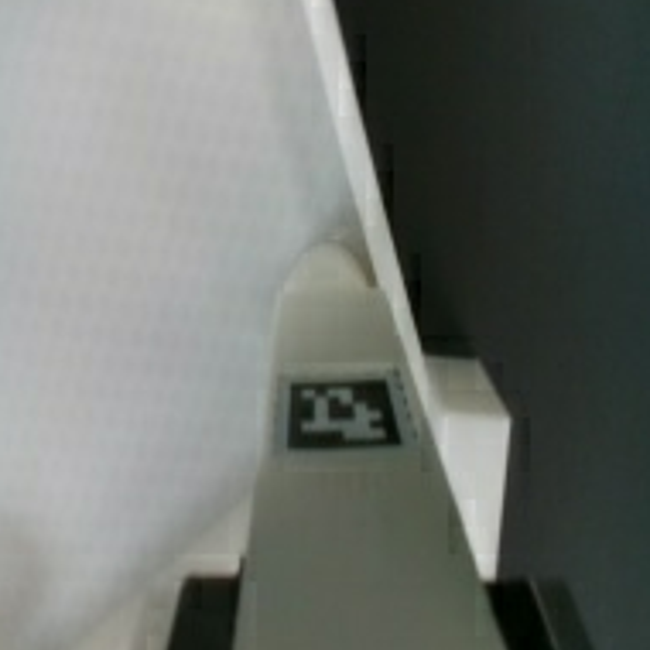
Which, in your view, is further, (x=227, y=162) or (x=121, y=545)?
(x=121, y=545)

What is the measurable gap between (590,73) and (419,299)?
6.9cm

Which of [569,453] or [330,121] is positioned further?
[569,453]

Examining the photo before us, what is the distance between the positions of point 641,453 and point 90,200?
0.671 feet

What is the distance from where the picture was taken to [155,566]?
202 mm

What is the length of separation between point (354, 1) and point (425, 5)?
23 millimetres

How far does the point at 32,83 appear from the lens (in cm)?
17.0

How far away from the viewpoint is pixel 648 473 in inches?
8.17

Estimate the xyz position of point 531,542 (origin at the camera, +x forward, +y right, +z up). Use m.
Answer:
(0.210, 0.080, -0.047)

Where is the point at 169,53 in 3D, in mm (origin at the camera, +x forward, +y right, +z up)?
(171, -49, 48)

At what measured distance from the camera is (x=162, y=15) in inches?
6.65

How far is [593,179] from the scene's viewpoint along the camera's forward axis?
187 millimetres

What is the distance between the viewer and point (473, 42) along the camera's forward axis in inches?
6.96

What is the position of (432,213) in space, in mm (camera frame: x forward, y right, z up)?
(186, 37, 21)

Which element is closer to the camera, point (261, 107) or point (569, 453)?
point (261, 107)

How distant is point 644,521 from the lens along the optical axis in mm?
211

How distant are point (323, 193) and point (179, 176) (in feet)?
0.156

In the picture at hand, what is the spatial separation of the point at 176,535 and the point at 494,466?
114 mm

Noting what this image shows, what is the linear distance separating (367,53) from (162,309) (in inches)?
3.32

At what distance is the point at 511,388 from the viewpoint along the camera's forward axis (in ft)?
0.651

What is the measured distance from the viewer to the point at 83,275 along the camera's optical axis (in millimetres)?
182
